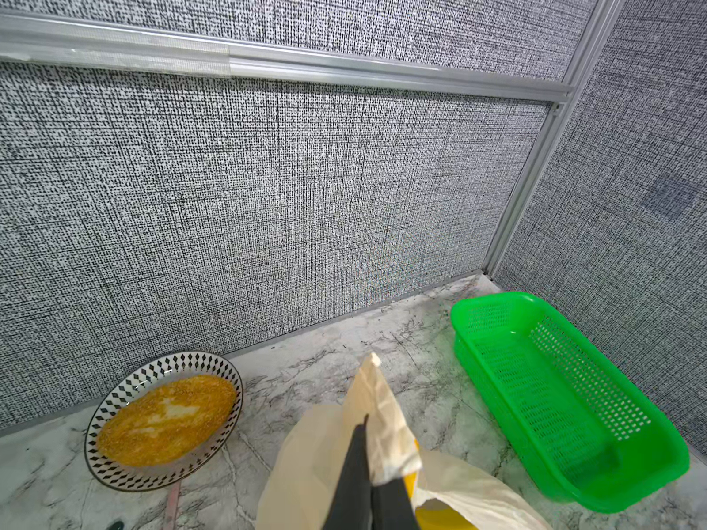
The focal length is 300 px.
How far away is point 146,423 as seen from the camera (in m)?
0.412

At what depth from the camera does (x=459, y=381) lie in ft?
1.945

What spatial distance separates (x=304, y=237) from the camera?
0.559m

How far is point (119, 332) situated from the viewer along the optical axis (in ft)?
1.589

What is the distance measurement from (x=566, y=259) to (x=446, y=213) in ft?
1.092

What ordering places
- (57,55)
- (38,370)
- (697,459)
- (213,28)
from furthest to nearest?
(697,459), (38,370), (213,28), (57,55)

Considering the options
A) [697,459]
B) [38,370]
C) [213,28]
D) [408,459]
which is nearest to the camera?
[408,459]

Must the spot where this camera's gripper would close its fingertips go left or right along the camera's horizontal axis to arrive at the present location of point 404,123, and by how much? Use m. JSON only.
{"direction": "right", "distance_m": 0.089}

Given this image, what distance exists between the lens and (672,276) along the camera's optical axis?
1.855 feet

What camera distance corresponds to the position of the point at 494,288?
83.4 centimetres

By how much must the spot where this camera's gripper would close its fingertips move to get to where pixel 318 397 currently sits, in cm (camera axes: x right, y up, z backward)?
(-6.5, -17.3, -44.0)

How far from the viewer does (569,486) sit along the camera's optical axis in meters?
0.384

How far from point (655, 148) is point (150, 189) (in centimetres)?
87.5

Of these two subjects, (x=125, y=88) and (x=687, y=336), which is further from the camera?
(x=687, y=336)

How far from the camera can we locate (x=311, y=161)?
487mm

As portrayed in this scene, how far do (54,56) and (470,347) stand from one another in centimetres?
64.2

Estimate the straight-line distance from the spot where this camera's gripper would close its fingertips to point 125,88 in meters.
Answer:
0.428

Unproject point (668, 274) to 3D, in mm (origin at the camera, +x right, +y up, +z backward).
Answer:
(638, -18, -570)

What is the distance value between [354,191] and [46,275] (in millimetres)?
452

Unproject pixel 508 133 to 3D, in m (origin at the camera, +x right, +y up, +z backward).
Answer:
(0.357, 0.281, -0.667)

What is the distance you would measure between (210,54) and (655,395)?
3.299ft

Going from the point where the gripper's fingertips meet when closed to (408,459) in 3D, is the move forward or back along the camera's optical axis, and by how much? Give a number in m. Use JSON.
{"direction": "back", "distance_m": 0.021}

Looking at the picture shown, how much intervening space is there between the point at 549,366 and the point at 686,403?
0.271 metres

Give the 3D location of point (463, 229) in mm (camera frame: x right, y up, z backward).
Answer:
(296, 88, -781)

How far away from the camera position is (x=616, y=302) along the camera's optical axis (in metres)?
0.658

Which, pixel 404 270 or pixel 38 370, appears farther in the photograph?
pixel 404 270
